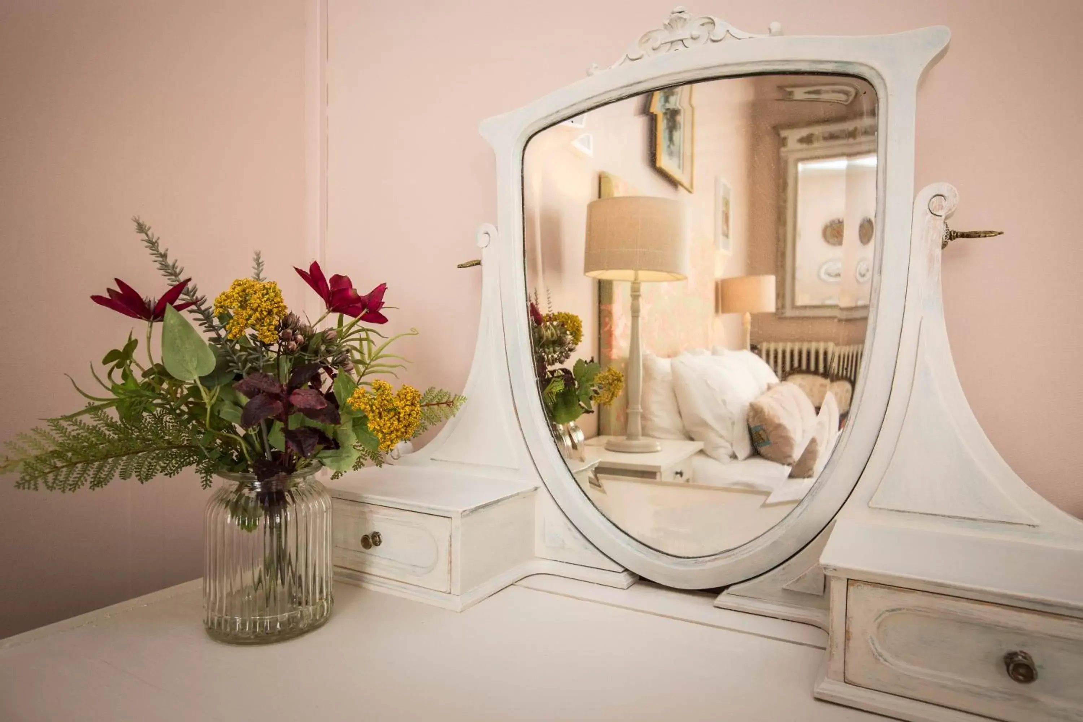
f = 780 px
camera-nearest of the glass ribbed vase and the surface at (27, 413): The glass ribbed vase.
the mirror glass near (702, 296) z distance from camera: 30.8 in.
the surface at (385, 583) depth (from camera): 32.6 in.
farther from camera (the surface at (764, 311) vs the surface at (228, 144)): The surface at (228, 144).
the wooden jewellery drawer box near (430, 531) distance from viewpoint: 31.3 in.
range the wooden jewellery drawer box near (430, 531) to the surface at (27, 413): 18.1 in.
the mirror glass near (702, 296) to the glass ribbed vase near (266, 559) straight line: 19.0 in.
